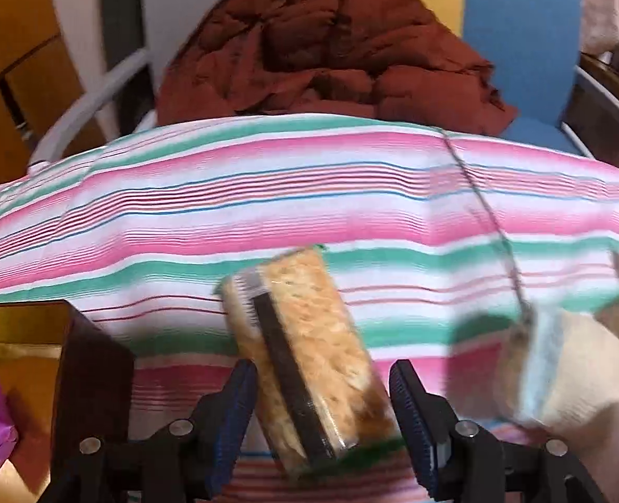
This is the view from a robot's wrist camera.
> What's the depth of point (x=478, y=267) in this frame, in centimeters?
About 16.6cm.
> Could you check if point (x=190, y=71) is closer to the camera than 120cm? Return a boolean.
True
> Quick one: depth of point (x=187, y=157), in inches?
About 9.5in.
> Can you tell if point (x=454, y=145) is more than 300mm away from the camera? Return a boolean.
False
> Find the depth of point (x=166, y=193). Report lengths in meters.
About 0.217m.
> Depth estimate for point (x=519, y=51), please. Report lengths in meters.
About 0.542m.
